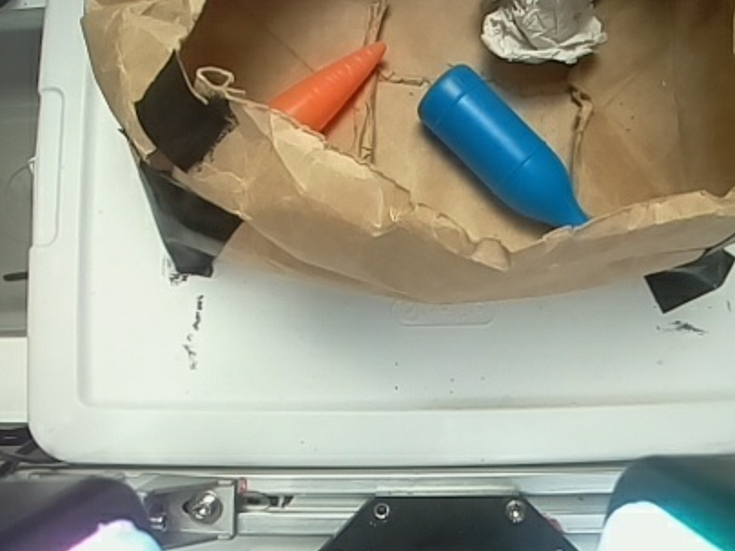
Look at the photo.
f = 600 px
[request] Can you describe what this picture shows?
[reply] An open brown paper bag held with black tape on a white plastic surface contains an orange toy carrot, a blue bottle-shaped object and a crumpled silvery piece of foil.
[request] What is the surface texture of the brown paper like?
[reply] Creased and wrinkled
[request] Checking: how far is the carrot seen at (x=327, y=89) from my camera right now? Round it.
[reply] It's roughly 29cm from the lens.
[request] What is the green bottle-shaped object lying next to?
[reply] It's blue, not green; it's near a carrot
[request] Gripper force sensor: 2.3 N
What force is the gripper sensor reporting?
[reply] 2.3 N
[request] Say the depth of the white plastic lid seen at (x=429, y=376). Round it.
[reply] Somewhere near 29cm.
